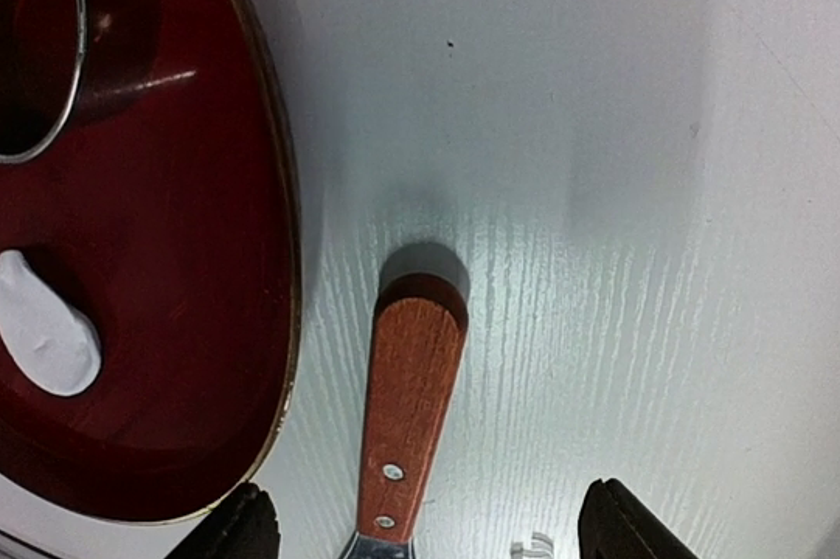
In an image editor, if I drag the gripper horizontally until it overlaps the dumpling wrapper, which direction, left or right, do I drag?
Left

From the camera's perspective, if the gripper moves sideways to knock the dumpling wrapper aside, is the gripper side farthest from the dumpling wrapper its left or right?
Right

